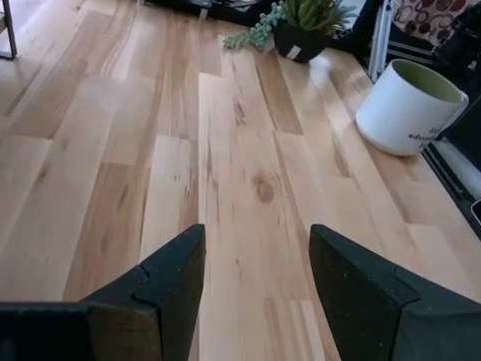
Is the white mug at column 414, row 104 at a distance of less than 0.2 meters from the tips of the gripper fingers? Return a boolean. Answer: False
